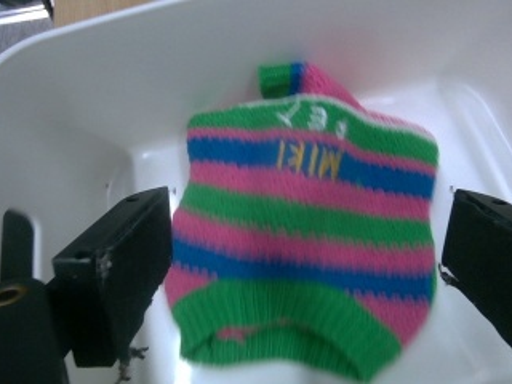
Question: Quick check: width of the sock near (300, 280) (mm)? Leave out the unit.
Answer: 140

